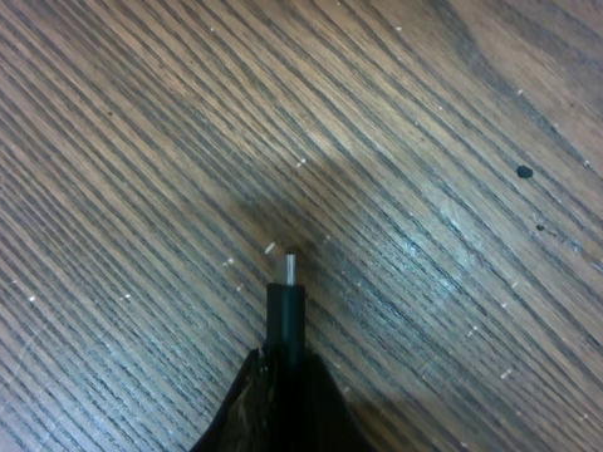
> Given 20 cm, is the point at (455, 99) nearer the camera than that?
Yes
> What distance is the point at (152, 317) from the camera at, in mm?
Maybe 102 mm.
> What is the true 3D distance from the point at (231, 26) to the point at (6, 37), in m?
approx 0.061 m
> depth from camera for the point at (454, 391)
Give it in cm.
The depth is 9.9 cm.
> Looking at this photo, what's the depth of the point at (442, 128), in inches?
4.1 in or so.
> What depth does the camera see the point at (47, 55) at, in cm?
About 10.8 cm from the camera.
